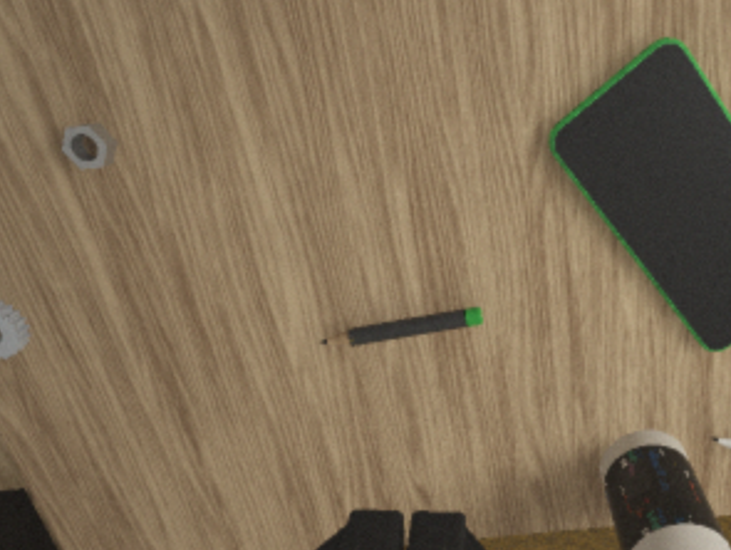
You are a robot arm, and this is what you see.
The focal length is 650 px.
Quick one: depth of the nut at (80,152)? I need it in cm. Maybe 34.8 centimeters.
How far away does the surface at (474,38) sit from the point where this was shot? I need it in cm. I'd estimate 30.0 centimeters.
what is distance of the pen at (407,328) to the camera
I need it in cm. Estimated at 34.7 centimeters.
